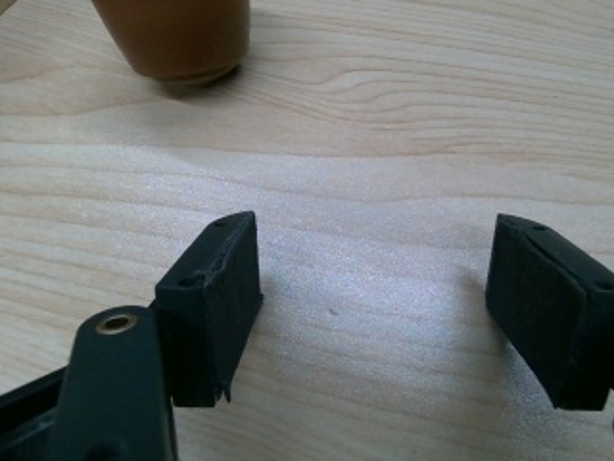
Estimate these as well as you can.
1. Which is further into the scene, the spot at (409, 24) or the spot at (469, 244)?
The spot at (409, 24)
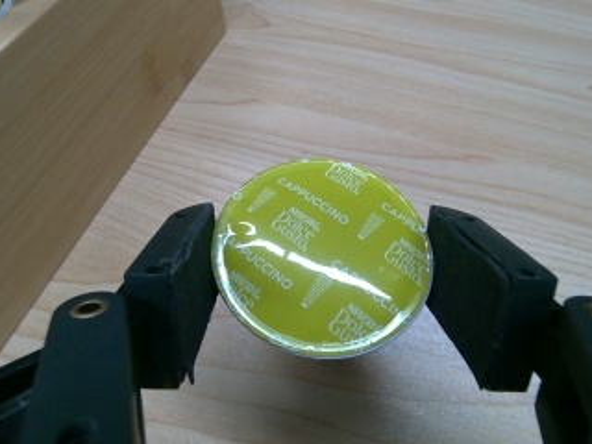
2. Which is further into the scene, the spot at (515, 422) or the spot at (579, 320)?
The spot at (515, 422)
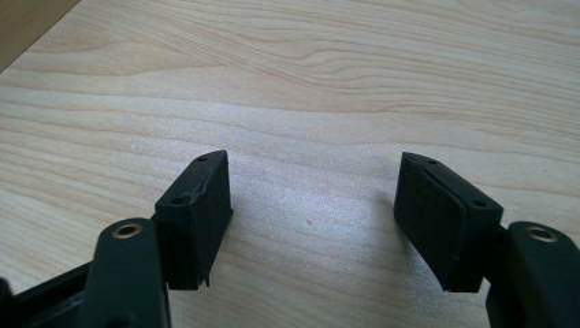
3. Which is further into the scene, the spot at (315, 306) or the spot at (363, 172)?
The spot at (363, 172)
